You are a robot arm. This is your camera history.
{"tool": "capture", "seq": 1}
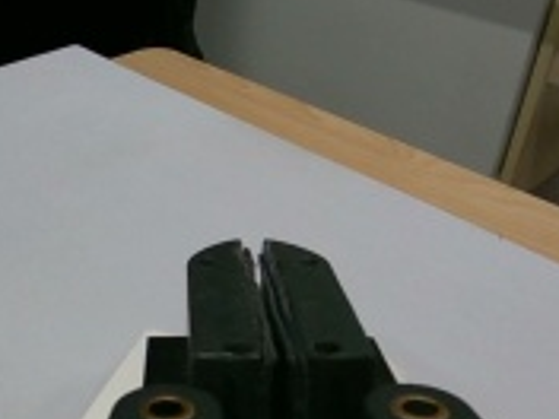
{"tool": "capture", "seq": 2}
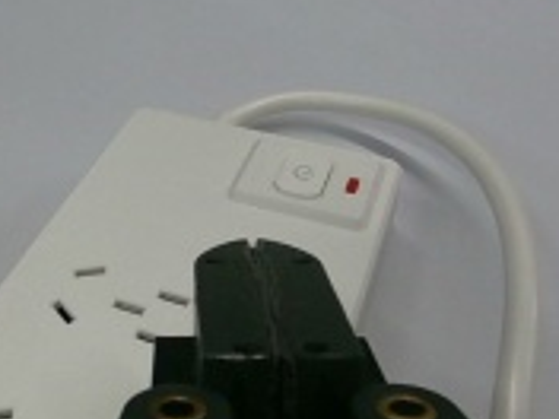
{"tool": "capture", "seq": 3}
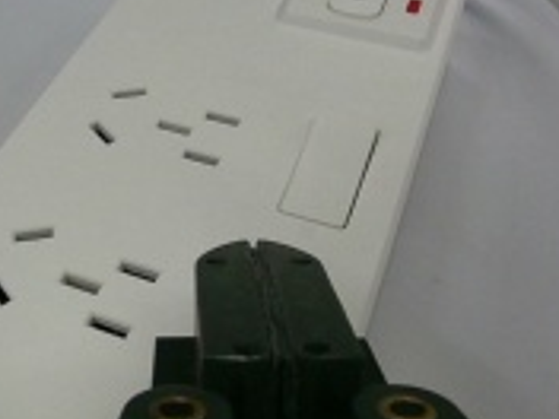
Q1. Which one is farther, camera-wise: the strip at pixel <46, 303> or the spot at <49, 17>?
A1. It would be the spot at <49, 17>.

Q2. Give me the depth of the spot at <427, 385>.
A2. Depth: 0.5 ft.

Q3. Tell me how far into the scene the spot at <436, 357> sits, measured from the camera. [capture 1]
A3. Approximately 1.0 ft.

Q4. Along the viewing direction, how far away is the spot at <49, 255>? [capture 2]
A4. 0.6 ft.

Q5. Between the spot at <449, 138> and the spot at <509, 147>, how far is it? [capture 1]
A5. roughly 0.4 ft

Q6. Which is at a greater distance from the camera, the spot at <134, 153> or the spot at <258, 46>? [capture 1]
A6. The spot at <258, 46> is further.

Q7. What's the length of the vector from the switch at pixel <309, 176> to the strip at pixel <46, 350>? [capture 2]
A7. approx 0.3 ft

